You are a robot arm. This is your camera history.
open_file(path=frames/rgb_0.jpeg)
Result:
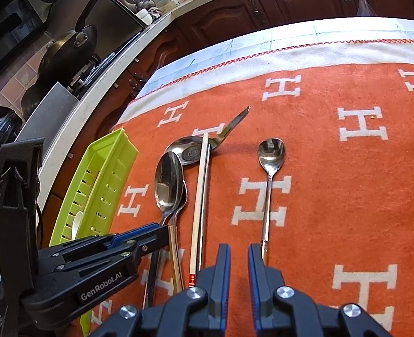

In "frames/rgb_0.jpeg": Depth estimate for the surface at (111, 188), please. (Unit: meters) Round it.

0.28

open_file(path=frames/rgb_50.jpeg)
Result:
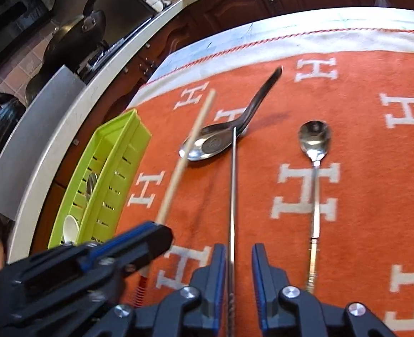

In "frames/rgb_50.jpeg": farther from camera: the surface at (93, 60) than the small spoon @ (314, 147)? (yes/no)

Yes

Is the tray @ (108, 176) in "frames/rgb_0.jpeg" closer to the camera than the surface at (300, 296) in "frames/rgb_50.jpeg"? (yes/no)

No

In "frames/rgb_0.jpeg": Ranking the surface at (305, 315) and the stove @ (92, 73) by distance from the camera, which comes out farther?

stove @ (92, 73)

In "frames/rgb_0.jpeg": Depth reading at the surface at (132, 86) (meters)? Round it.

0.60

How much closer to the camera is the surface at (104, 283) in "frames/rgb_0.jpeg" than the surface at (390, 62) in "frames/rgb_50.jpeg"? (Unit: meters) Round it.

0.05

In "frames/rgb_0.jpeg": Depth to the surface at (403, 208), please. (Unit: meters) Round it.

0.10

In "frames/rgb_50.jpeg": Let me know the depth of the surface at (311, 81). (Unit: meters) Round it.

0.19

